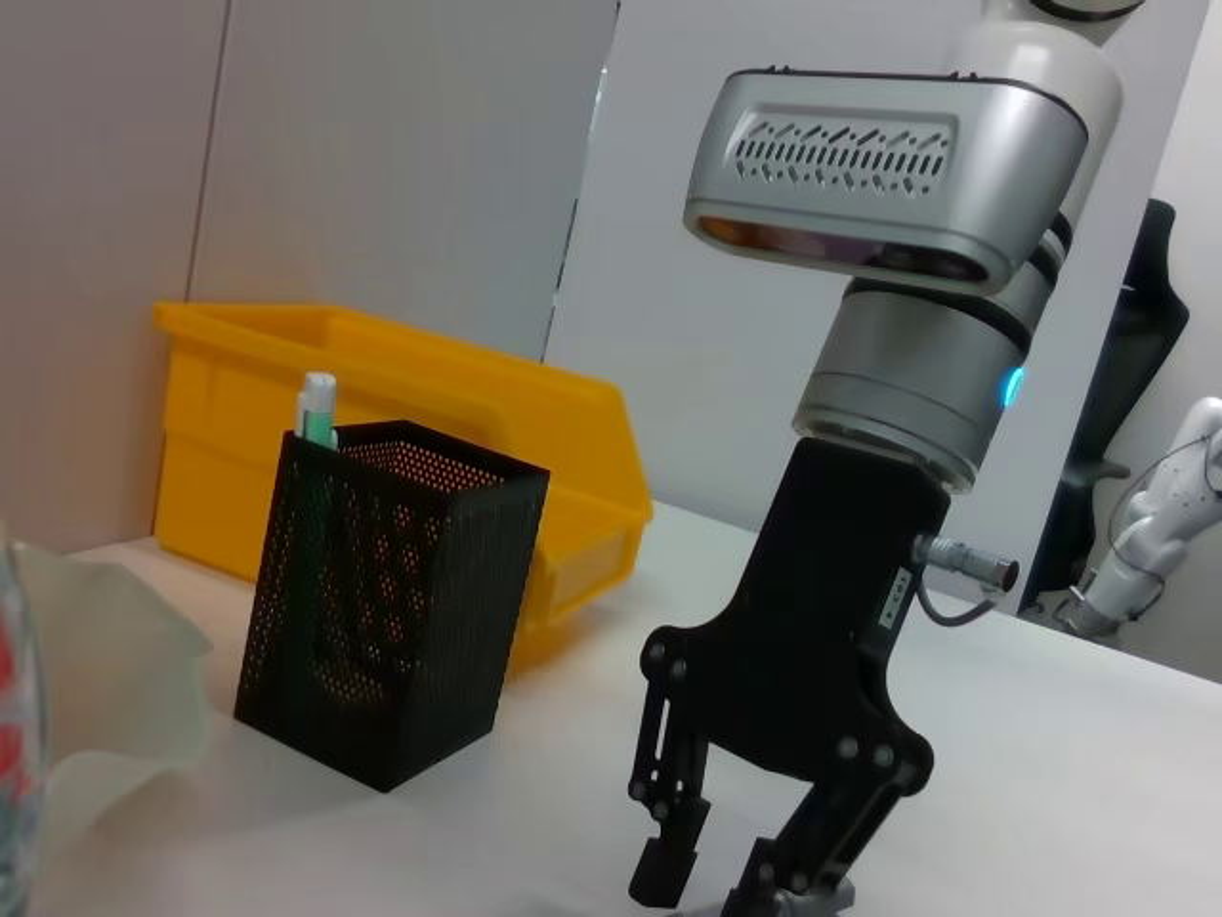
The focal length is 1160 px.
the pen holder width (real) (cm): 9.7
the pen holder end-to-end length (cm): 13.7
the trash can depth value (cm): 49.7
